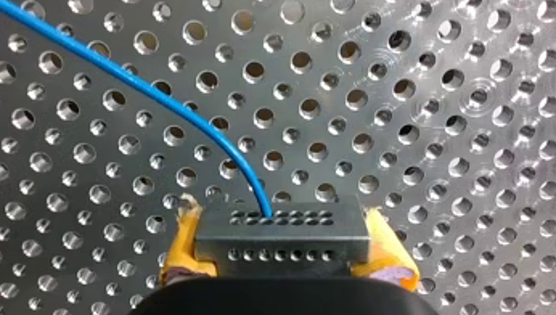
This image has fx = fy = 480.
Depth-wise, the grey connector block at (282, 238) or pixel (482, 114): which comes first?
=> The grey connector block at (282, 238).
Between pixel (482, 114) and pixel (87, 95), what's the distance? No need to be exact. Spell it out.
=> Seventeen centimetres.
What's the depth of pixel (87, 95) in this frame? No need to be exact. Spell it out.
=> Twenty centimetres.
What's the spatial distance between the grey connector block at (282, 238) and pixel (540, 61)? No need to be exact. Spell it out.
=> Fifteen centimetres.
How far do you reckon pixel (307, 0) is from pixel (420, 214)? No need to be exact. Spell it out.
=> Eleven centimetres.
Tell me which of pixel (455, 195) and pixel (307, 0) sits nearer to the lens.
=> Pixel (307, 0).
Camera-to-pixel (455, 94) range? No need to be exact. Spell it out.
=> Twenty centimetres.
